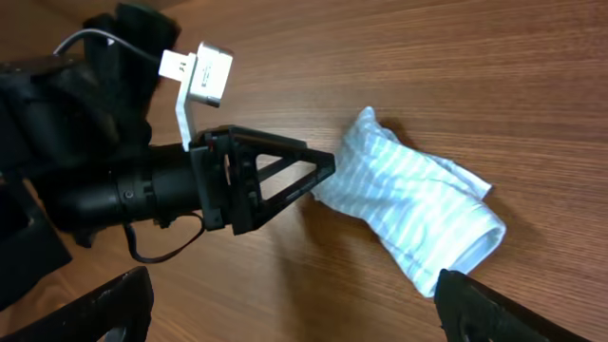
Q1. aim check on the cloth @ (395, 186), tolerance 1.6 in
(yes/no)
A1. no

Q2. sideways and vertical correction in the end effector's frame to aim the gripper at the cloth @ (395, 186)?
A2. 3.1 in to the right and 1.9 in down

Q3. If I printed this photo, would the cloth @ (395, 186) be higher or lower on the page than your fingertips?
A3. higher

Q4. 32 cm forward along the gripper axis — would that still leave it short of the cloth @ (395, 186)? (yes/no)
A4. no

